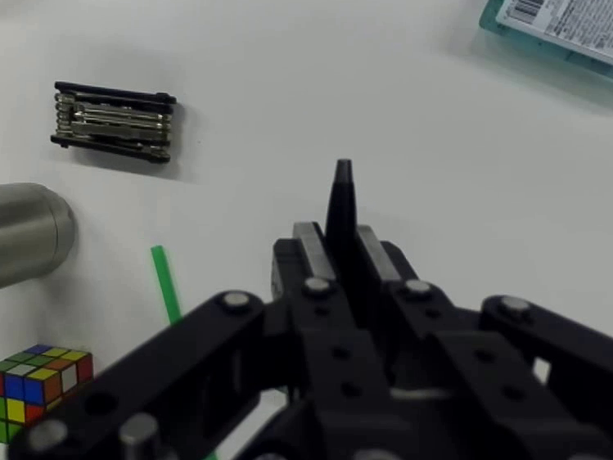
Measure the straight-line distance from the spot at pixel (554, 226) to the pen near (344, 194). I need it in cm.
The distance is about 19 cm.
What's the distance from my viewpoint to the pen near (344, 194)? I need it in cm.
The camera is 17 cm from the pen near (344, 194).
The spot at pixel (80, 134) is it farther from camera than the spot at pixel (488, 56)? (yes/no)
yes
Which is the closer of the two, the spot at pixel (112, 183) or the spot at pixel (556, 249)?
That's the spot at pixel (556, 249).
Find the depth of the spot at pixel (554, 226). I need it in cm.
32 cm from the camera.
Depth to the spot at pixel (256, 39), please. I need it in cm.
Close to 34 cm.
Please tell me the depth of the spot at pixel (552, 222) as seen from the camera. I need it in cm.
Looks like 32 cm.
